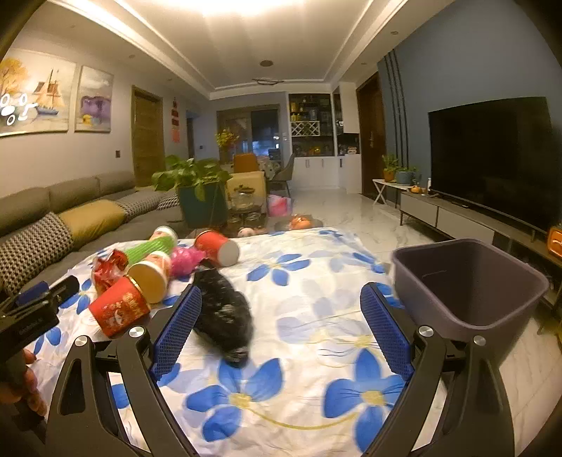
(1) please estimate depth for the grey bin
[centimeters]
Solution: 32.7
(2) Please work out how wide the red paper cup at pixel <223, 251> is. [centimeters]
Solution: 5.3
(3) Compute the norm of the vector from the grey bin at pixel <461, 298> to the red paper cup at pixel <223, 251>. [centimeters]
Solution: 51.3
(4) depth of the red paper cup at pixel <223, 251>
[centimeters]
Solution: 40.4
